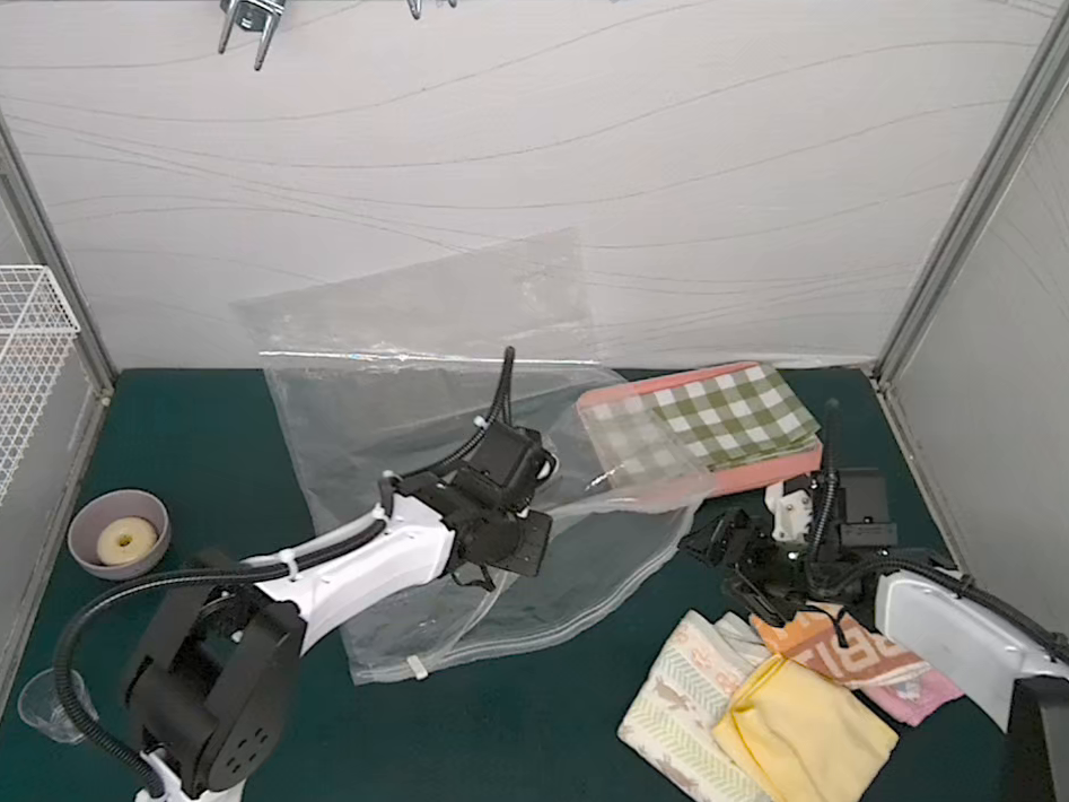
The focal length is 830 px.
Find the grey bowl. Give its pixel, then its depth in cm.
(116, 537), 100.8 cm
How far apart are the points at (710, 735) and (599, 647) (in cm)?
14.5
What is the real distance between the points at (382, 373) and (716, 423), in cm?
49.4
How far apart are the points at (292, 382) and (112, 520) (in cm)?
33.3
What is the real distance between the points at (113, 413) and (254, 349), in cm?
22.0
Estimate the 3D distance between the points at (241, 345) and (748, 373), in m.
0.753
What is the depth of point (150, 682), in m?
0.523
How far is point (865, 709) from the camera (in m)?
0.887
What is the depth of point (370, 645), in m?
0.923
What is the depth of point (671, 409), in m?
1.192
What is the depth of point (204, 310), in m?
1.176
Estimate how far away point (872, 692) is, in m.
0.903
